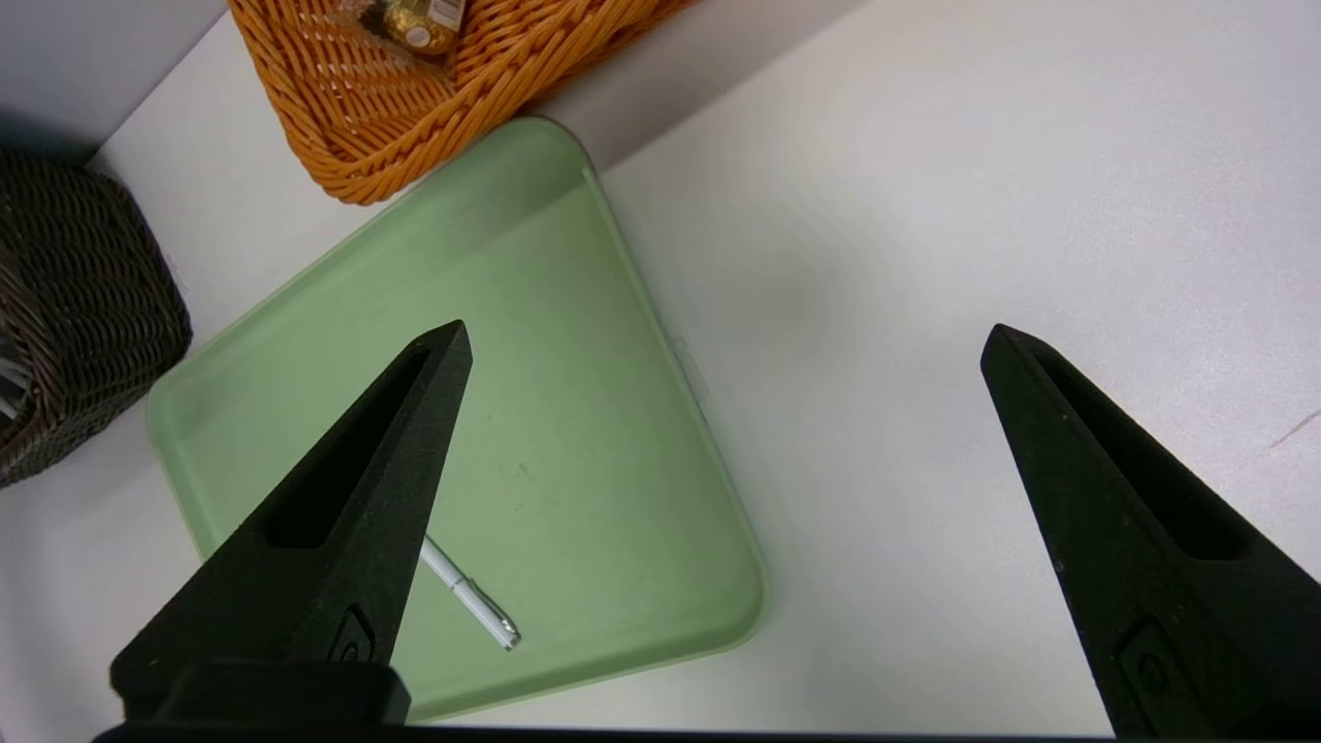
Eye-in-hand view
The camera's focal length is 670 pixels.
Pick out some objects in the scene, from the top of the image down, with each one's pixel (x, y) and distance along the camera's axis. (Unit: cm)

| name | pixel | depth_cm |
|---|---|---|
| orange wicker basket | [365, 123] | 28.4 |
| dark brown wicker basket | [91, 305] | 38.4 |
| green tray | [584, 486] | 33.8 |
| white pen | [495, 622] | 36.6 |

